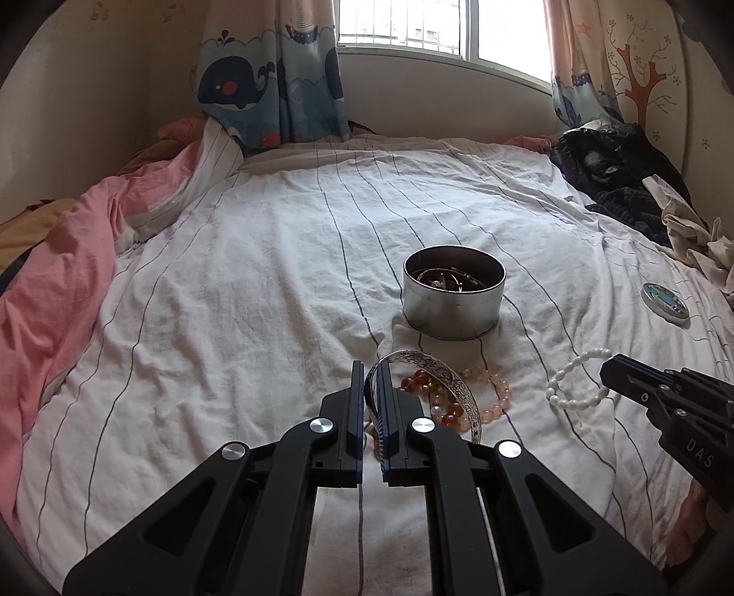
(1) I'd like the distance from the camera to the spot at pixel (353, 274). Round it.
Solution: Depth: 32 centimeters.
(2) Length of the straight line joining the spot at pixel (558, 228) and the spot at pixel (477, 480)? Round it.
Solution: It's about 54 centimeters.
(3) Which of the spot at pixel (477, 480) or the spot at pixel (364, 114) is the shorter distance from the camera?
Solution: The spot at pixel (477, 480) is nearer the lens.
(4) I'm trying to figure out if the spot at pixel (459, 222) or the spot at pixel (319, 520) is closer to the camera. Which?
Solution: Pretty sure it's the spot at pixel (319, 520).
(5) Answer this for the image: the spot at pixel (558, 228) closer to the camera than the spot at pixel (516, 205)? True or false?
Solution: true
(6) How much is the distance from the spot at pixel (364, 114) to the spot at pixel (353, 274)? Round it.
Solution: Somewhere around 94 centimeters.
